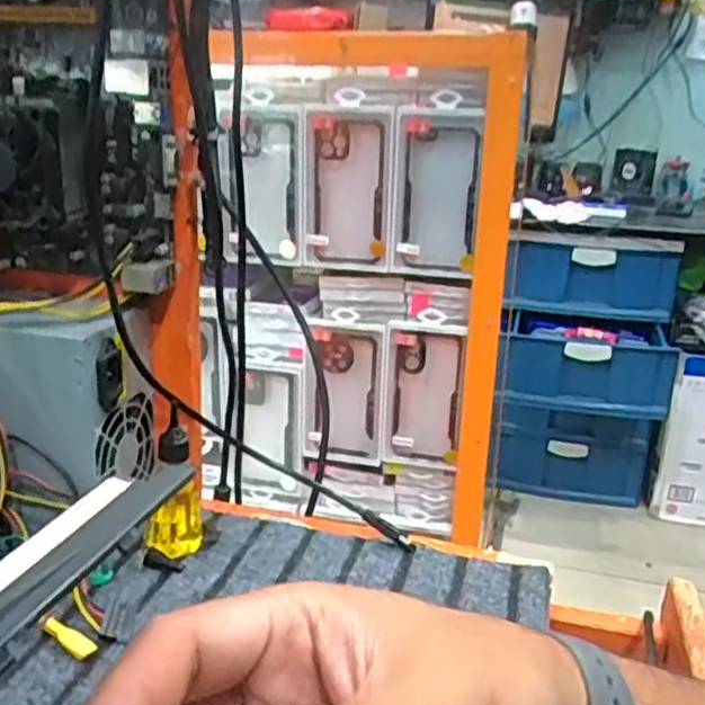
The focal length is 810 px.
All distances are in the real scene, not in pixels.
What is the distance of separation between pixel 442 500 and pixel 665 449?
135.3 cm

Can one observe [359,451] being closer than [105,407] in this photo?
No

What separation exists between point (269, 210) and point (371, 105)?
17.4 cm

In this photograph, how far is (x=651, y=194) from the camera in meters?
2.488

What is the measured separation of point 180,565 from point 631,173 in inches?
91.40

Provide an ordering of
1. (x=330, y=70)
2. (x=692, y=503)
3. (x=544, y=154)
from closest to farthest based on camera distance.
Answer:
(x=330, y=70)
(x=692, y=503)
(x=544, y=154)

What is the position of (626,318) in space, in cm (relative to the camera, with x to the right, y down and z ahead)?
(72.0, -9.0, 214.7)

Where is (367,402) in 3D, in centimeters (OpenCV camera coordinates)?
(2.0, 6.5, 104.2)

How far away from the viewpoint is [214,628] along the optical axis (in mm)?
193

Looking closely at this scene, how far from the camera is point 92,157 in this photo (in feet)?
1.674

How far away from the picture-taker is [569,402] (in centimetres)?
200.6

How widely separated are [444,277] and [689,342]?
4.462ft

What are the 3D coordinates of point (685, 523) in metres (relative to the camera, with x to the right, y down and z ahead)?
(0.916, 0.471, 2.239)

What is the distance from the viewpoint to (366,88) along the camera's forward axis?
969 millimetres

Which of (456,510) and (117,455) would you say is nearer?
(117,455)

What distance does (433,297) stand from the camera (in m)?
1.001

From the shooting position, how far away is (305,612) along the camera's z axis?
0.210 metres

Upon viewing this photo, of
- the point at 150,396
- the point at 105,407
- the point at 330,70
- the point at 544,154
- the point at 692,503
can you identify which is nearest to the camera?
the point at 105,407

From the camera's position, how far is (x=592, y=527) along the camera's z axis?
220.1 centimetres

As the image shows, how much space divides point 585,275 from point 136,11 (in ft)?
5.963

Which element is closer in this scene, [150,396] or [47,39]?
[47,39]

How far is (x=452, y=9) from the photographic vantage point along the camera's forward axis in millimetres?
1947

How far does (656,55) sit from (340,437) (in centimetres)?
177.6
